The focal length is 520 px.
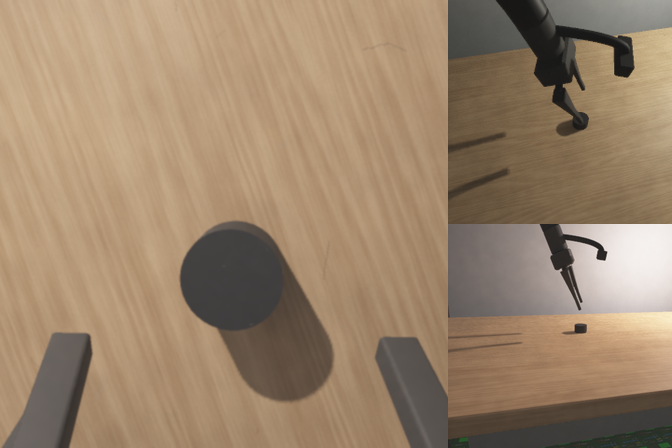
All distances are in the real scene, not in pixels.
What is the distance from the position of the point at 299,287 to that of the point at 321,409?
0.052 metres

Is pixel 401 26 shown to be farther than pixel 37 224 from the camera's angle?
No

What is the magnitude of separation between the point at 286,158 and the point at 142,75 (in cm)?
6.7

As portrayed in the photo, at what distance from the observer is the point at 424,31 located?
7.60 inches

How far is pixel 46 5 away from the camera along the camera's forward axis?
207 mm

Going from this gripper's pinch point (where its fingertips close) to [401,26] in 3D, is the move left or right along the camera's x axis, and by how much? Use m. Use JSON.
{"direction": "right", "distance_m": 0.063}

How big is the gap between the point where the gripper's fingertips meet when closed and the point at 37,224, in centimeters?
12.5

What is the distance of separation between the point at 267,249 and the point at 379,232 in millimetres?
49

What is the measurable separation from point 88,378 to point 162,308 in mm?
48

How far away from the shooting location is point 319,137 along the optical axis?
0.202m

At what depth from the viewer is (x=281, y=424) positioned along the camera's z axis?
0.722 ft

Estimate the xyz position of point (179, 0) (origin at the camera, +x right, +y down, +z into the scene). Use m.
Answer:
(-0.017, -0.087, 0.201)

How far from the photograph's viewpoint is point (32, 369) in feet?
0.753

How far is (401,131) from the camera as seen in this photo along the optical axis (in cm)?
19.9

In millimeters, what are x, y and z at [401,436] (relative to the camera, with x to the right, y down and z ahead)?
(72, 86, 215)

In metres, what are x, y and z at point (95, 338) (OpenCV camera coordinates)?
(-0.056, 0.050, 0.224)

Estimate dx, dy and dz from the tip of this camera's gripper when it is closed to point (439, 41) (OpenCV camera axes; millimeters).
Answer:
(76, -97, 62)

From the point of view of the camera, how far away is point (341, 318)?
21.1 cm

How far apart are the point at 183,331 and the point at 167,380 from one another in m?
0.023

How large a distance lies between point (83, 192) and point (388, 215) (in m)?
0.123

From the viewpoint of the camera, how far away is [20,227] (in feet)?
0.724

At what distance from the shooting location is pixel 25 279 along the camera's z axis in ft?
0.734
